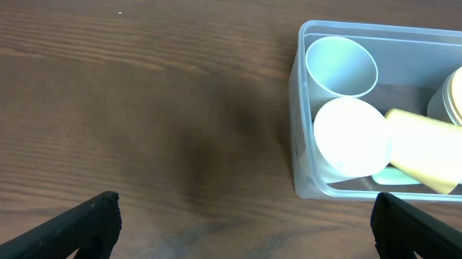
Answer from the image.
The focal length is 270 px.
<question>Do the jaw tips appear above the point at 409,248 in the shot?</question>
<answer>Yes.</answer>
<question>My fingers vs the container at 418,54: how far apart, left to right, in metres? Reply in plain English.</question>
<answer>With respect to the gripper tips, the lateral displacement of the container at 418,54 is 0.222m to the right.</answer>
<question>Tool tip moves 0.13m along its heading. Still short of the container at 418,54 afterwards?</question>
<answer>yes</answer>
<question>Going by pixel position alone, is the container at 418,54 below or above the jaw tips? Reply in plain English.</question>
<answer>The container at 418,54 appears above the jaw tips in the camera image.</answer>
